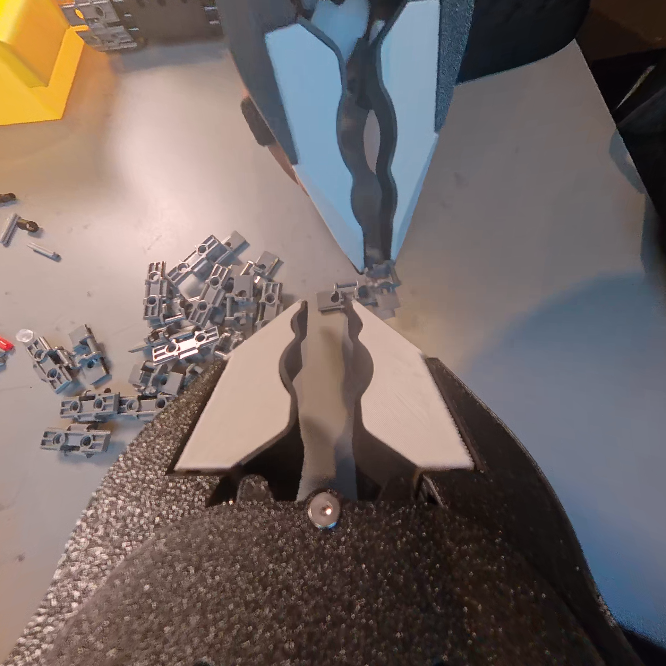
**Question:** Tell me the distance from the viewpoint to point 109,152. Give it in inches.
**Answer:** Its depth is about 8.4in.

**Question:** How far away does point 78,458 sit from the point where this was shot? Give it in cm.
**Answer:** About 15.4cm.

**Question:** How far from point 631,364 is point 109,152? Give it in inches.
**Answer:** Just about 14.3in.

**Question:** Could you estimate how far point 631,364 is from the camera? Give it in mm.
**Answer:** Roughly 142mm from the viewpoint.

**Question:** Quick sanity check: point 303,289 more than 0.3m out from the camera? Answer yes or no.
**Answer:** No.

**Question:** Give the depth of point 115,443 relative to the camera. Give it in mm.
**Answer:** 154mm.

